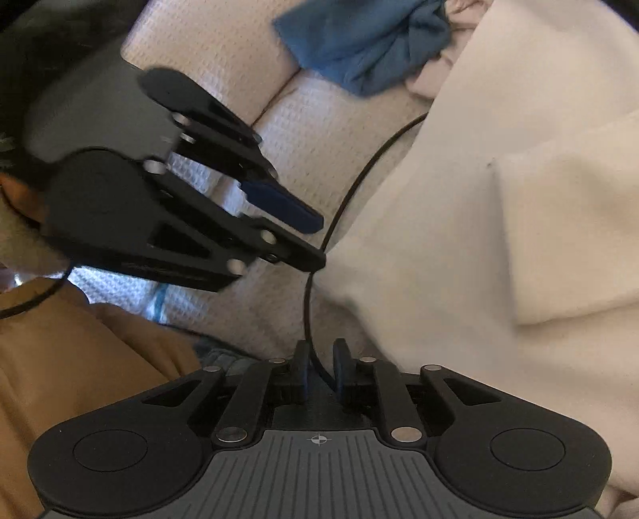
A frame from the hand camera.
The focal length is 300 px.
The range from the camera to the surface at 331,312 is 22.1 centimetres.
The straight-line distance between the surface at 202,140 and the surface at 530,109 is 20.8 centimetres.
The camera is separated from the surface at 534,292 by 11.9 centimetres.
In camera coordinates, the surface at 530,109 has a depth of 14.0 centimetres.
